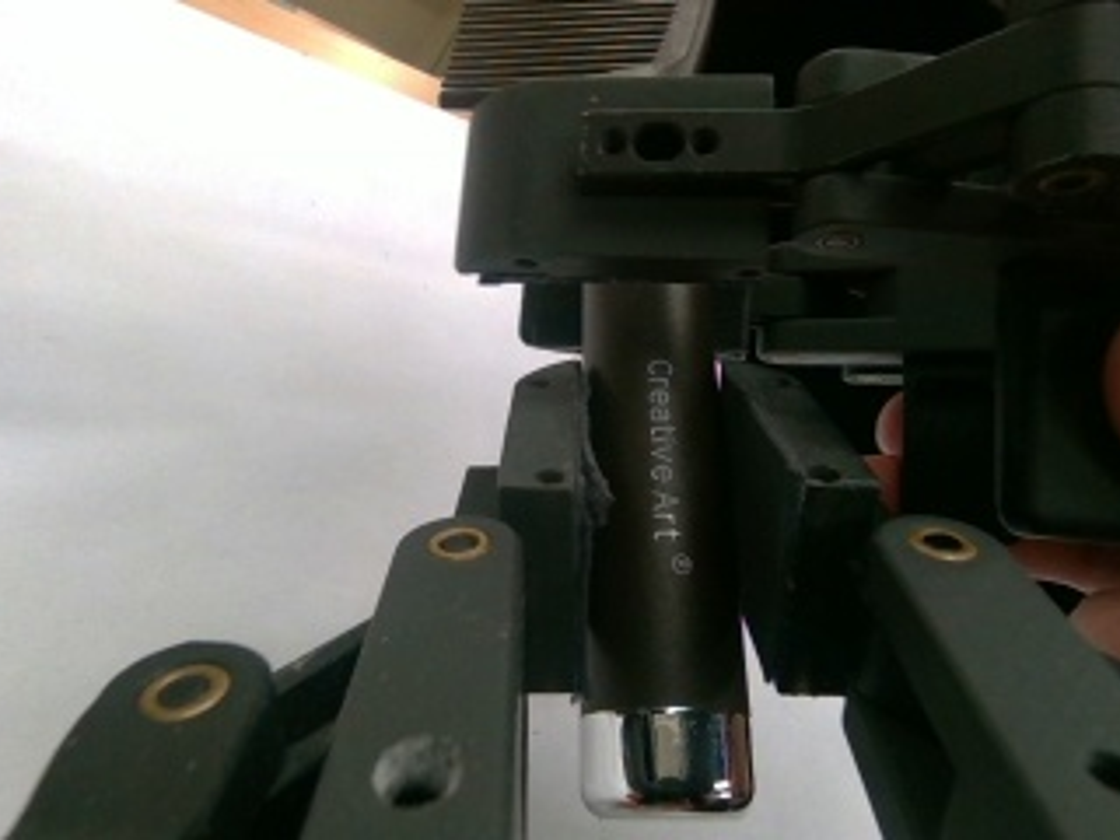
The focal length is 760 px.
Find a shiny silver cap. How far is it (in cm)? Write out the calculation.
Position in the image: (663, 757)
Endpoints: (582, 761), (750, 761)
Apparent size = 750 - 582 = 168 px
Actual size ≈ 1.8 cm
Depth = focal length × actual size / apparent size = 760 × 1.8 / 168 = 8.1 cm
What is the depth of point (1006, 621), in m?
0.060
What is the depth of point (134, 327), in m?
0.172
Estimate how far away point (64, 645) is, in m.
0.119
